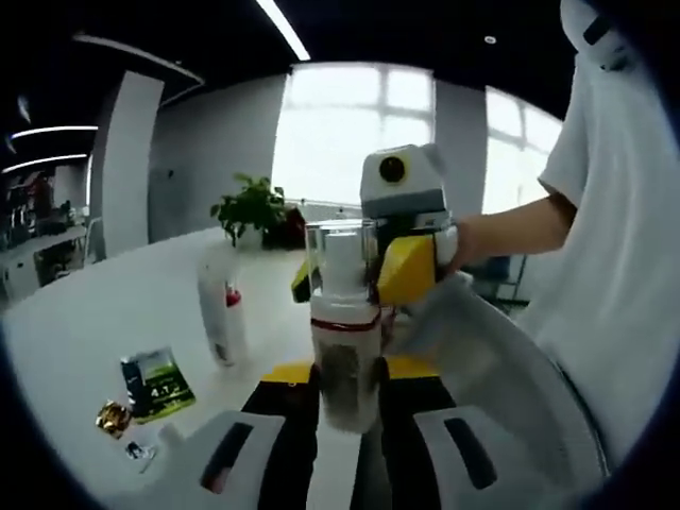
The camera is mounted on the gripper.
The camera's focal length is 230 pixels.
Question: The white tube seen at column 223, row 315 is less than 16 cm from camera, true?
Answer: no

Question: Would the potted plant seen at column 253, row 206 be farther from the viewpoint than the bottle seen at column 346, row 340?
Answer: yes

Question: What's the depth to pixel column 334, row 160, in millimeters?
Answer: 2350 mm

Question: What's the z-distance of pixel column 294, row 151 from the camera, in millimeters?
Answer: 2361 mm

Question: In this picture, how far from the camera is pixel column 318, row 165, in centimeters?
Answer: 238.1 cm

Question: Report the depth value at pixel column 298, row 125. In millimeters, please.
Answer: 2272 mm

